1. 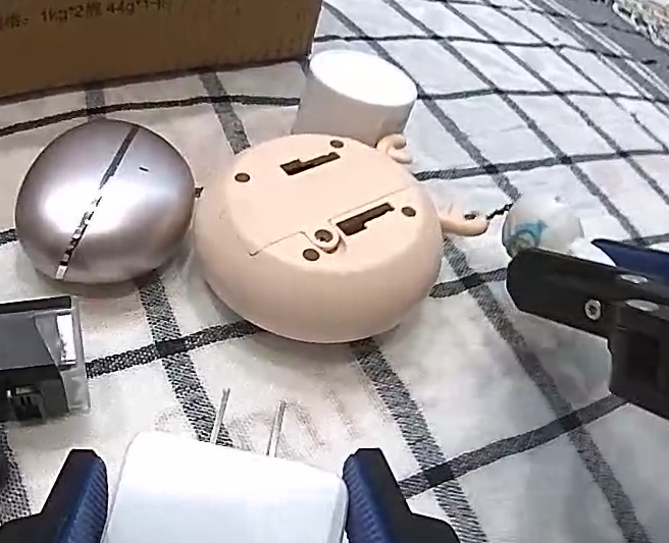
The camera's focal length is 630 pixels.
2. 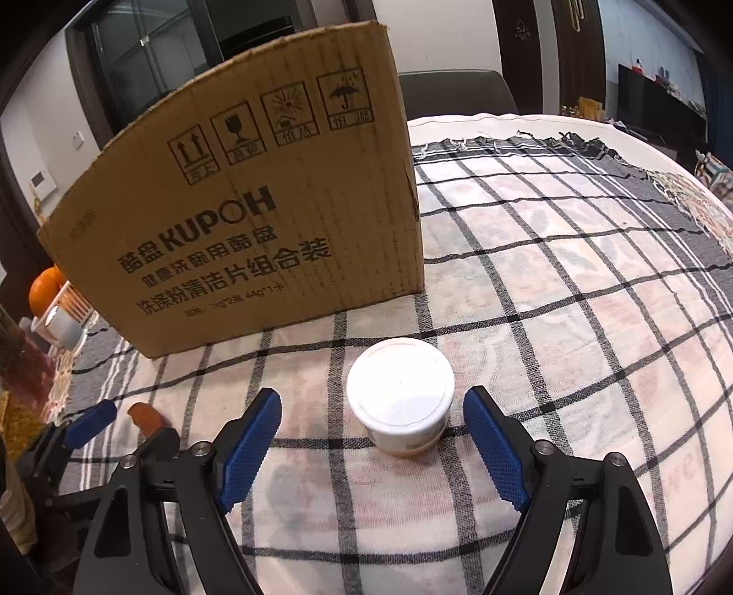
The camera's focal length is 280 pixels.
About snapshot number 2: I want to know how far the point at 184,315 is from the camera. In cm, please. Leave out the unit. 15.4
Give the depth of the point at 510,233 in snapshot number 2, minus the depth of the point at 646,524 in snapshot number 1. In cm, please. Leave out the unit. 3.3
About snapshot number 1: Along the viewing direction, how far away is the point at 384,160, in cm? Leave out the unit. 18.6
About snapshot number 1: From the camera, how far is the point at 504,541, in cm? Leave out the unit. 14.9
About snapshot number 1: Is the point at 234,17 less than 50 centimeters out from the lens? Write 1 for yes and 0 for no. 1
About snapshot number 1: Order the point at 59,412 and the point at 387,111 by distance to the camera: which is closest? point at 59,412
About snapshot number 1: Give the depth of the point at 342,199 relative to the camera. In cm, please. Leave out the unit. 17.1
